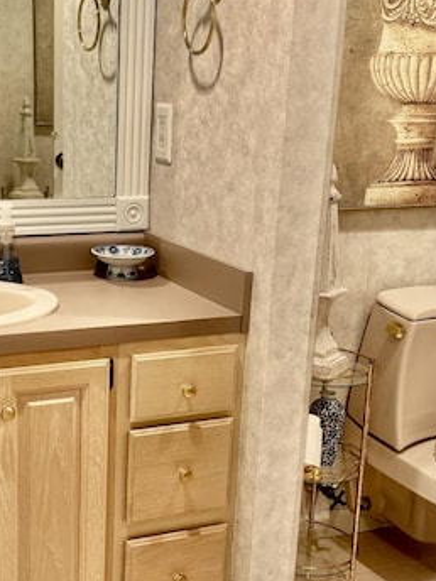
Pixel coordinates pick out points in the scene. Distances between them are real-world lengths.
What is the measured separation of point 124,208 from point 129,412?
2.11ft

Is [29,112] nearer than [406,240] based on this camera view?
Yes

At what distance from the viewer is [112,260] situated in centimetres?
254

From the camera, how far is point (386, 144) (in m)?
2.88

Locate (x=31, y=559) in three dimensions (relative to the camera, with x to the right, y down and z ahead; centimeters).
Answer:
(-40, 58, 220)

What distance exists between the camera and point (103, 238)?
2.66 metres

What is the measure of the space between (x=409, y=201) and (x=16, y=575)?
4.87 ft

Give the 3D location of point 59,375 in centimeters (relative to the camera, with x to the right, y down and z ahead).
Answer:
(-33, 18, 213)

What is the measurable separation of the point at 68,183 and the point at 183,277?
38 centimetres

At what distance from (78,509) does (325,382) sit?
81cm

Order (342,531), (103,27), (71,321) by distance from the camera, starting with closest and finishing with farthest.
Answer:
1. (71,321)
2. (103,27)
3. (342,531)

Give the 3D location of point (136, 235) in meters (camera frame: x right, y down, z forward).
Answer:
(-0.21, -0.14, 2.70)

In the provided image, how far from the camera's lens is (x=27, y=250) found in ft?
8.33

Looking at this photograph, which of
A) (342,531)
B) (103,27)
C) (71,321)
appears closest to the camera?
(71,321)

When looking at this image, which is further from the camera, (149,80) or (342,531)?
(342,531)

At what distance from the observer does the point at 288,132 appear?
2.16 metres

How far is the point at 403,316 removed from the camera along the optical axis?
9.29 feet

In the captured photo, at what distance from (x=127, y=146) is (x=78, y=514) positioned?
3.11ft

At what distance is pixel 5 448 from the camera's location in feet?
6.91

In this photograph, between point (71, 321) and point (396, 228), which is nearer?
point (71, 321)

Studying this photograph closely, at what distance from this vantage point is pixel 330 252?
280 centimetres

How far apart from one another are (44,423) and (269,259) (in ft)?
1.93

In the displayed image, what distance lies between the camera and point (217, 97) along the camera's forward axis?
238cm
